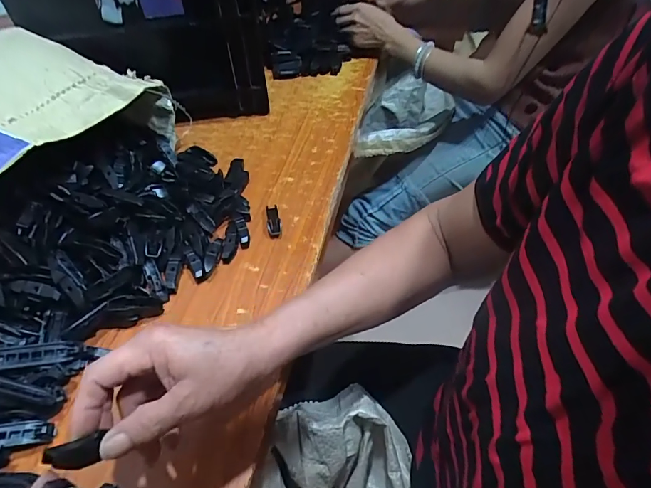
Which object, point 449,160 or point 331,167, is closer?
point 331,167

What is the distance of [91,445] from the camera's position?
25.5 centimetres

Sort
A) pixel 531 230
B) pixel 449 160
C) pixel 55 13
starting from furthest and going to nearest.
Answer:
pixel 449 160
pixel 55 13
pixel 531 230

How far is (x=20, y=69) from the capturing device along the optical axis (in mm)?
465

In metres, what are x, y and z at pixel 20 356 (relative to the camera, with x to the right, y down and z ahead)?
(-0.276, 0.102, 0.368)

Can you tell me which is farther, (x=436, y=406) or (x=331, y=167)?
(x=331, y=167)

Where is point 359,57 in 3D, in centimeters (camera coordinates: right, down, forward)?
(6.5, -35.7, 77.9)

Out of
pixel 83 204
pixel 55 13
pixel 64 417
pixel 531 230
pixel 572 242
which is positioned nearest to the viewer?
pixel 572 242

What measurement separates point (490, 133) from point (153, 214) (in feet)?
2.00

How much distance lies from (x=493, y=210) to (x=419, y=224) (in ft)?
0.29

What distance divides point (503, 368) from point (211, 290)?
1.009 ft

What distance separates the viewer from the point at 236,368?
0.28m

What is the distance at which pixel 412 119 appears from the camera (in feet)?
3.20

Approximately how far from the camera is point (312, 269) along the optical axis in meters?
0.47

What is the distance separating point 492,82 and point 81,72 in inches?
23.99

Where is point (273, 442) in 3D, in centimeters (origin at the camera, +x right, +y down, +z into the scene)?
(-4.9, 18.5, 37.8)

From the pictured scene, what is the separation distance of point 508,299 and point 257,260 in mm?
284

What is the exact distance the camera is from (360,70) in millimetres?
750

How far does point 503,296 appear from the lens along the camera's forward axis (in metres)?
0.29

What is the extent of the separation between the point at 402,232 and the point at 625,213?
0.19m

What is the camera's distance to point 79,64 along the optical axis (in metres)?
0.50

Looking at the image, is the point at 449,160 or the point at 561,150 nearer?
the point at 561,150

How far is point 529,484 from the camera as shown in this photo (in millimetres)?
238
